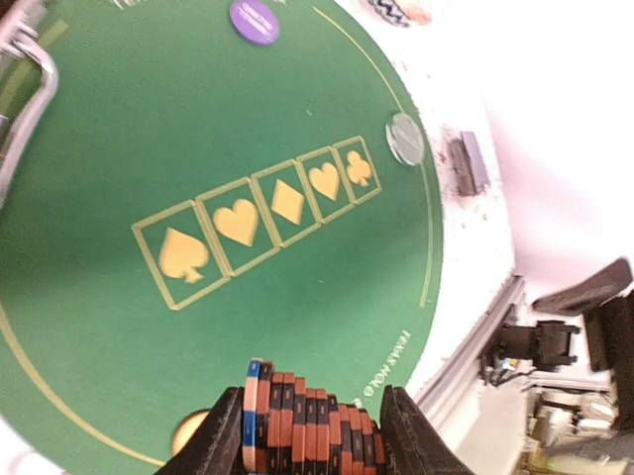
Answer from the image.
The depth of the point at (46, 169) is 14.2 centimetres.
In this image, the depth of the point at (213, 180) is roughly 21.2 centimetres.
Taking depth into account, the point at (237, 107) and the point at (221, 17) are 8.1 centimetres apart.
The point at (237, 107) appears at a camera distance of 22.7 centimetres.
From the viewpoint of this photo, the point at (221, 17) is 22.0 centimetres away.
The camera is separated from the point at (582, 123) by 49.4 centimetres.
